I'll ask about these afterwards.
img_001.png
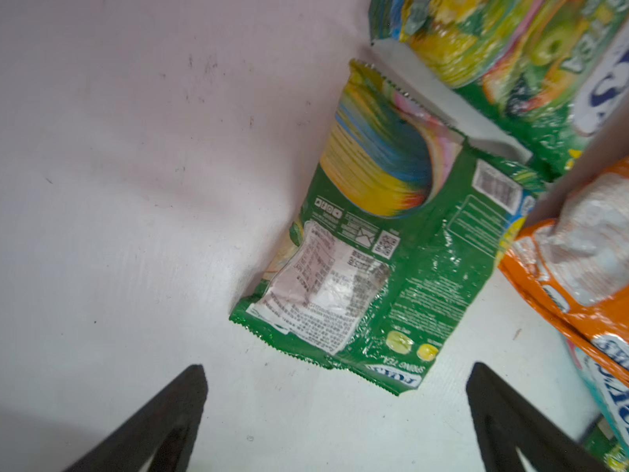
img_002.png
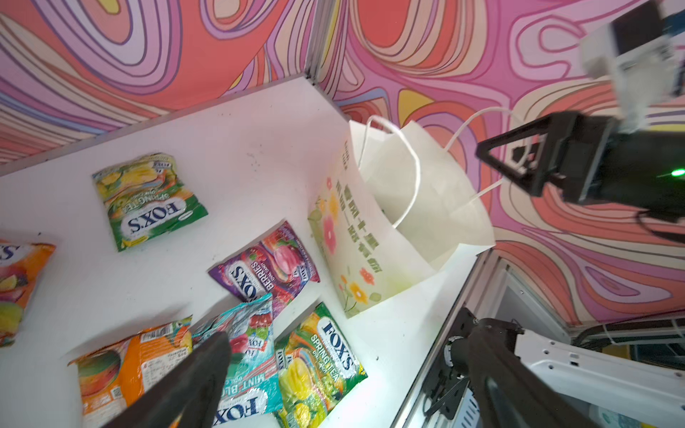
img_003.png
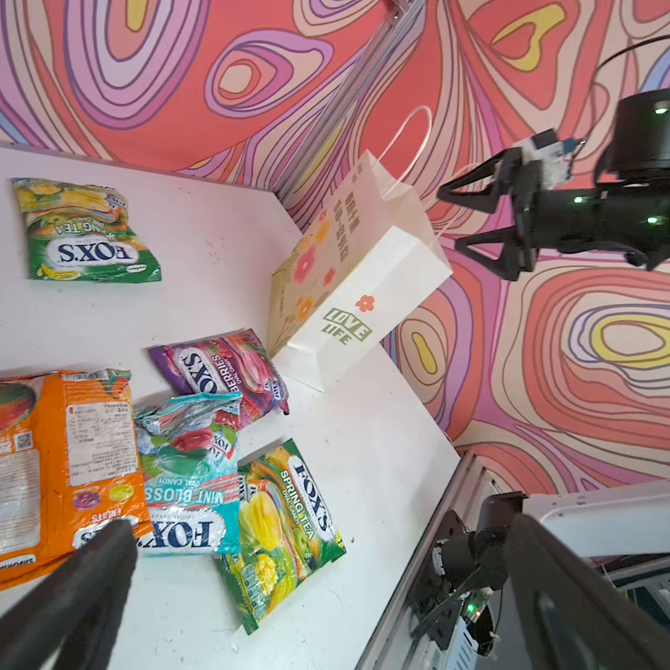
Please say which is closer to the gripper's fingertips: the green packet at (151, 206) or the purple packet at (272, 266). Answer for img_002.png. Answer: The purple packet
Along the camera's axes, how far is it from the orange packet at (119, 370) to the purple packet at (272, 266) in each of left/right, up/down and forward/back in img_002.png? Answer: Right 14.7cm, up 9.0cm, forward 12.8cm
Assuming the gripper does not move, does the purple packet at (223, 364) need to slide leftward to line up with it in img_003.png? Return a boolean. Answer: False
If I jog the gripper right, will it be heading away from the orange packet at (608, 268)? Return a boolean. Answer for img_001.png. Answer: False
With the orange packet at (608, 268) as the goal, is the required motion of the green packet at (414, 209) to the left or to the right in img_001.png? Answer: Right
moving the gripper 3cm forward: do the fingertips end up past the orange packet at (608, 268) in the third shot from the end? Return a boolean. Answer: False
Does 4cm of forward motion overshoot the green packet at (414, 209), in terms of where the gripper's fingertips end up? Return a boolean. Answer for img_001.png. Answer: False
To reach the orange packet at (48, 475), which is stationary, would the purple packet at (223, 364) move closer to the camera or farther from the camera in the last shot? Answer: Closer
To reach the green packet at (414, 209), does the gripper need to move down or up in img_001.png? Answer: Up
